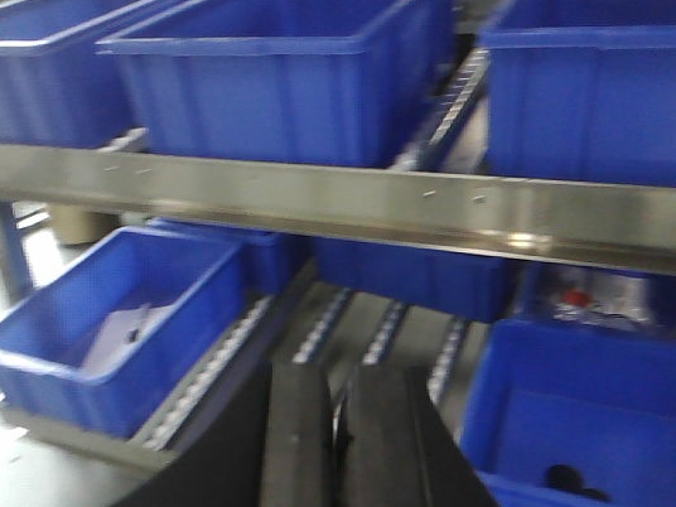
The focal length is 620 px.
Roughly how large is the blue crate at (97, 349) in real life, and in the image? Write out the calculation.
Physical span ≈ 53.8 cm
Endpoints: (26, 409), (228, 243)
Span in the image = sqrt((228 - 26)^2 + (409 - 243)^2) = 261 px
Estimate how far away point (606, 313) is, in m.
1.192
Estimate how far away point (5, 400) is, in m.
1.237
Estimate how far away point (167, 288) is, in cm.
156.8
